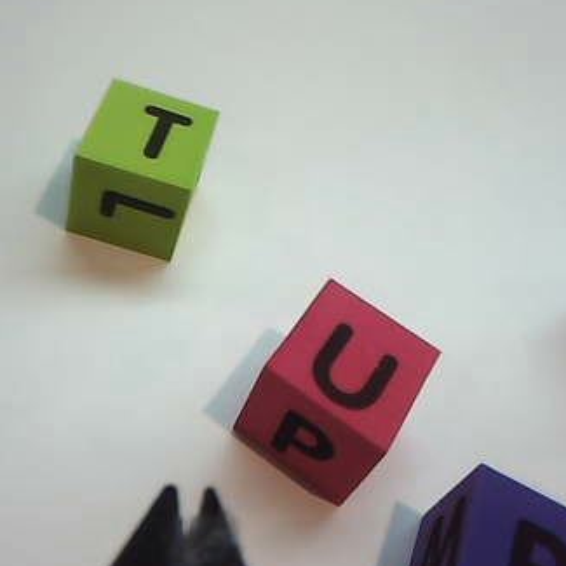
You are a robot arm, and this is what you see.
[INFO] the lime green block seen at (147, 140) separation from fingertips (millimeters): 246
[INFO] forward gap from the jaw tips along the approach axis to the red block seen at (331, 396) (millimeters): 142
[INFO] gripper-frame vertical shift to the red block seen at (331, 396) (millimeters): 111 down
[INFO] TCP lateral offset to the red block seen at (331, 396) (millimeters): 31 right
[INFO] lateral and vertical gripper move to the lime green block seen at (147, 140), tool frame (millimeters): 42 left and 58 down
